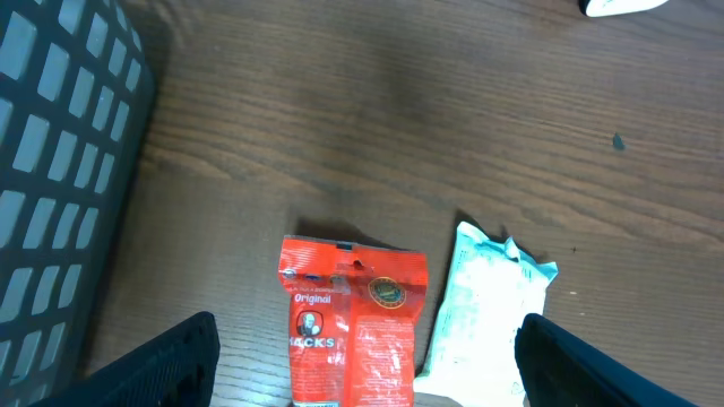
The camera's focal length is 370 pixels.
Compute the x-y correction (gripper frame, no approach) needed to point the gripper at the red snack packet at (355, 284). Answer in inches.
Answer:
0.2in to the left, then 3.7in down
